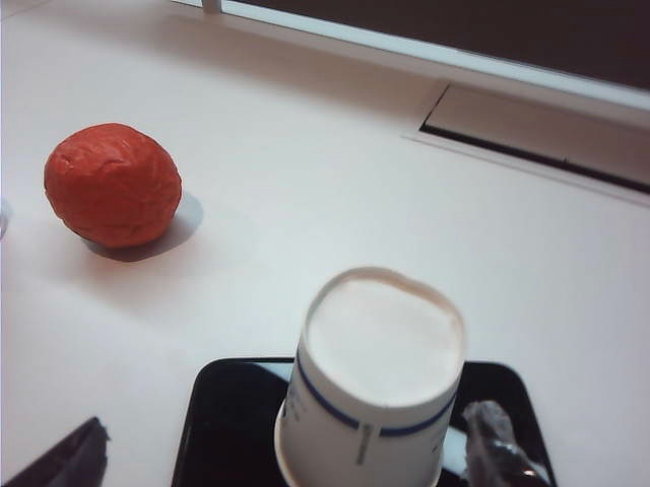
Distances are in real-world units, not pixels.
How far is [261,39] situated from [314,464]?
0.478m

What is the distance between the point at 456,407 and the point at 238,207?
19.7 cm

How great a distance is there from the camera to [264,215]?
1.068 ft

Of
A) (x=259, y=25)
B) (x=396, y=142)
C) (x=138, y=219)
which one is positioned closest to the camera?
(x=138, y=219)

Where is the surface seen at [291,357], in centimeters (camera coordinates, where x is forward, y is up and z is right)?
(23.6, -5.9, -2.0)

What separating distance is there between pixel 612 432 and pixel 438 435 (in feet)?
0.405

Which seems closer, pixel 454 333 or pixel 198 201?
pixel 454 333

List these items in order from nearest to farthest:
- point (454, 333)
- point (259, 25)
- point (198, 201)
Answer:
point (454, 333), point (198, 201), point (259, 25)

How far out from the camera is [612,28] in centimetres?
39.7

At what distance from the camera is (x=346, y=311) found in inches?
6.04

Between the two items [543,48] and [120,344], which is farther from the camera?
[543,48]

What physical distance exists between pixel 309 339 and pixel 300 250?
160 mm

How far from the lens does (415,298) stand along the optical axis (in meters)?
0.159

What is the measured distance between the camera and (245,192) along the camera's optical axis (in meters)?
0.343

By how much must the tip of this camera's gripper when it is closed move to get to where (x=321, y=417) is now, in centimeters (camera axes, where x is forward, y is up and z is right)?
(5.4, -2.0, 0.6)

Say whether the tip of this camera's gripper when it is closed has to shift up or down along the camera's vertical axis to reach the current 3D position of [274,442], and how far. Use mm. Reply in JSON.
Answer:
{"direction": "down", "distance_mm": 52}

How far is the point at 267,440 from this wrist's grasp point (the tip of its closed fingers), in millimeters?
125

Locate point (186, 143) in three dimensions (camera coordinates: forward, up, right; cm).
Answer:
(38.3, 8.2, -12.0)

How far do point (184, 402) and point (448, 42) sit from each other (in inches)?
16.23

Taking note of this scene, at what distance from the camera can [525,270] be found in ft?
0.971

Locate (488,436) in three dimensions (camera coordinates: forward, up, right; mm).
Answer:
(89, -38, 30)

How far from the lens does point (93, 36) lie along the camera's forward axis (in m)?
0.521

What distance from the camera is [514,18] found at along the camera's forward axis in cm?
42.6

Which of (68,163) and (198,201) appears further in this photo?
(198,201)

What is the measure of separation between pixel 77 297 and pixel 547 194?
32.8 cm

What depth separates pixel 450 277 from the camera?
29.0cm

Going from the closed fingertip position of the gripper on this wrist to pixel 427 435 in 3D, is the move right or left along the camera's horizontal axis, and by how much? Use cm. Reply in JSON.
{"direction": "right", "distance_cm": 4.0}
